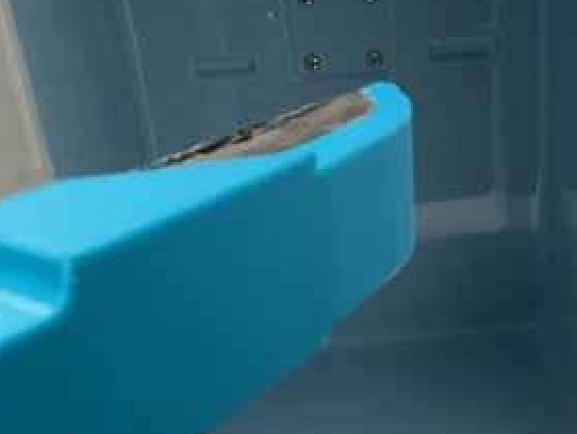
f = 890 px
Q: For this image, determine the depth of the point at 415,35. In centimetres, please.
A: It's about 43.4cm away.
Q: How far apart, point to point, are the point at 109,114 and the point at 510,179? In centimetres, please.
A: Close to 19.8cm.
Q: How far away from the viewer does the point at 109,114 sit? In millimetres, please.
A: Looks like 418mm.
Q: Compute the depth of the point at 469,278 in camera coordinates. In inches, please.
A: Maybe 18.9in.
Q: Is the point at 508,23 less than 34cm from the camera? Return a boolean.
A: False
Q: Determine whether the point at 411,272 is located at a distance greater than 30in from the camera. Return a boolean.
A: False
